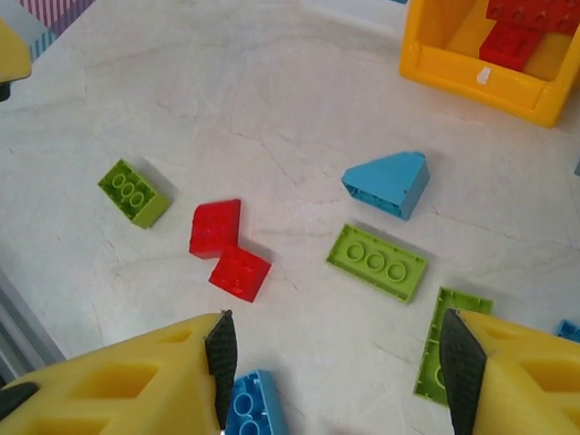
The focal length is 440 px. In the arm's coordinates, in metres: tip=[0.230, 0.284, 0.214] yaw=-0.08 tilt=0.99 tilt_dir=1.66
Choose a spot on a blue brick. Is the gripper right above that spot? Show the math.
Blue brick: at (391, 183)
Spot straight below the gripper: (418, 384)
Error right in the picture ≈ -0.005 m
Error up in the picture ≈ 0.123 m
Picture right, in the arm's axes = (cos(yaw), sin(yaw)) = (cos(-0.08), sin(-0.08)) = (0.997, -0.080)
Picture up, in the arm's axes = (-sin(yaw), cos(yaw)) = (0.080, 0.997)
Move = error right · picture right + error up · picture up = -0.005 · (0.997, -0.080) + 0.123 · (0.080, 0.997) = (0.005, 0.123) m
Goal = tip + move = (0.230, 0.284) + (0.005, 0.123) = (0.235, 0.407) m
Distance to move = √(0.005² + 0.123²) = 0.123 m
Lined up (within 0.02 m)? 0.123 ≥ 0.02, so no
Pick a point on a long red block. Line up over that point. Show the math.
Long red block: at (240, 271)
Spot straight below the gripper: (418, 384)
Error right in the picture ≈ -0.120 m
Error up in the picture ≈ 0.077 m
Picture right, in the arm's axes = (cos(yaw), sin(yaw)) = (cos(-0.08), sin(-0.08)) = (0.997, -0.080)
Picture up, in the arm's axes = (-sin(yaw), cos(yaw)) = (0.080, 0.997)
Move = error right · picture right + error up · picture up = -0.120 · (0.997, -0.080) + 0.077 · (0.080, 0.997) = (-0.113, 0.086) m
Goal = tip + move = (0.230, 0.284) + (-0.113, 0.086) = (0.117, 0.370) m
Distance to move = √((-0.113)² + 0.086²) = 0.142 m
Lined up before moving (within 0.02 m)? 0.142 ≥ 0.02, so no
